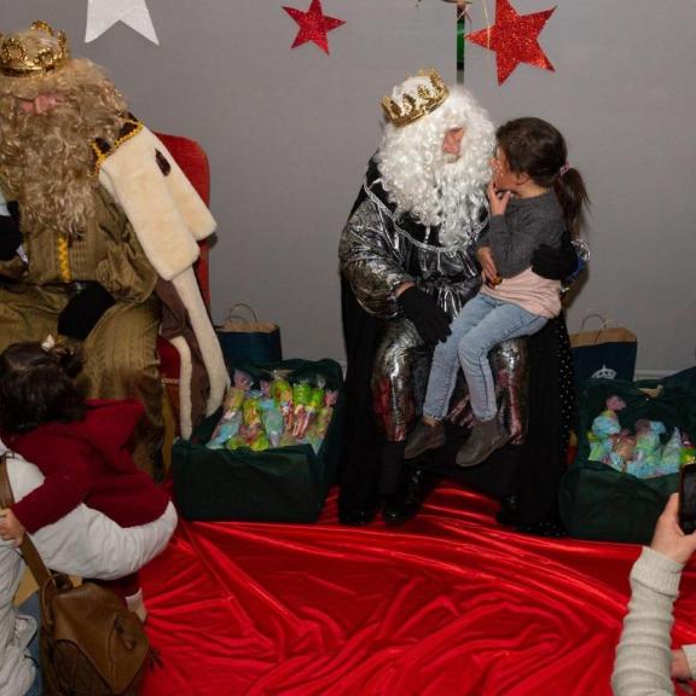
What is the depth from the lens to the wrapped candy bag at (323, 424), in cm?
390.9
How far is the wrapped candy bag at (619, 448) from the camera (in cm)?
378.9
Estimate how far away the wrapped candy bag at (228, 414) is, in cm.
394.1
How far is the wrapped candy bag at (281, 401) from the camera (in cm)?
403.1
